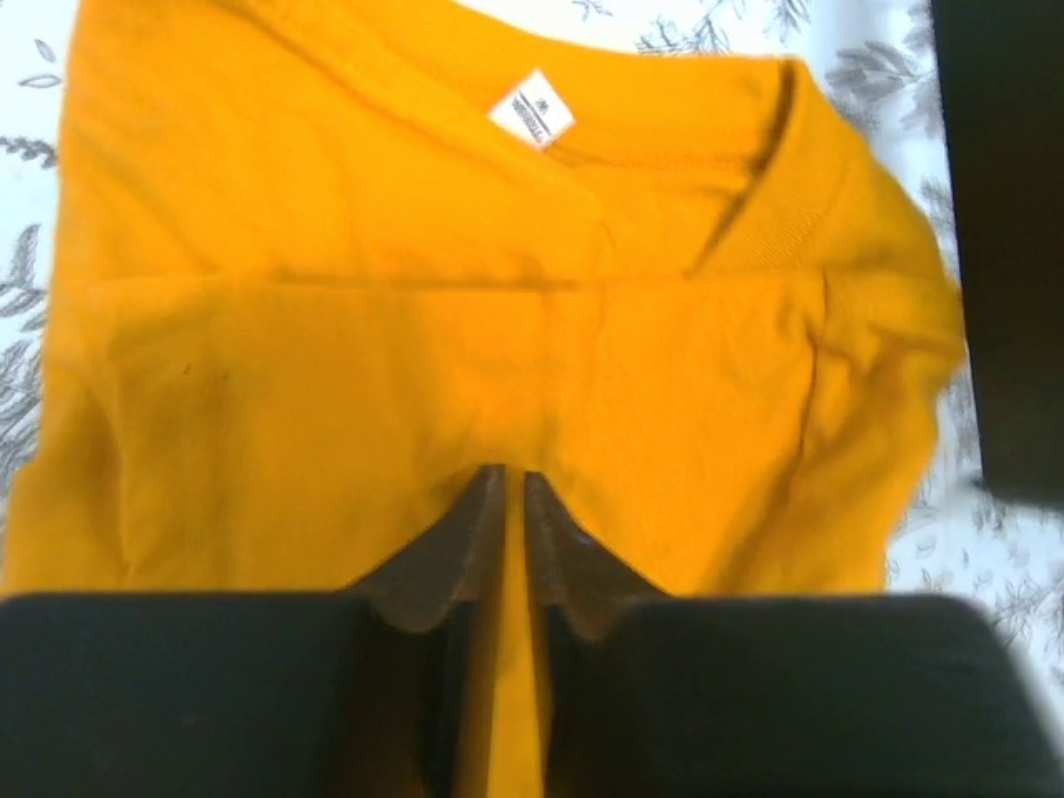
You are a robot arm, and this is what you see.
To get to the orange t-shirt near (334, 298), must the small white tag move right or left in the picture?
left
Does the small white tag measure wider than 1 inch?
no
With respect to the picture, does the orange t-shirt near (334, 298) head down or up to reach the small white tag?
up
